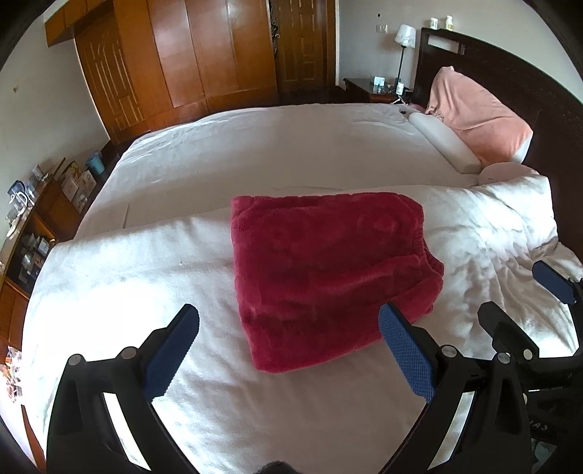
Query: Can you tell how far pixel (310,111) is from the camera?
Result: 114.7 centimeters
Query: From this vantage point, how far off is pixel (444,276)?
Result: 35.9 centimeters
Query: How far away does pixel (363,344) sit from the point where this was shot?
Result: 28.8 centimeters
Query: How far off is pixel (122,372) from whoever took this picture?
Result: 5.2 centimeters
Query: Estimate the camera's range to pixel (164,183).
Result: 79.1 centimeters
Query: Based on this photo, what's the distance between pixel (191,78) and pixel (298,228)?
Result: 248.4 centimeters
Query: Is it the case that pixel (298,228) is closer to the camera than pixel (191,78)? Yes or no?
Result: yes
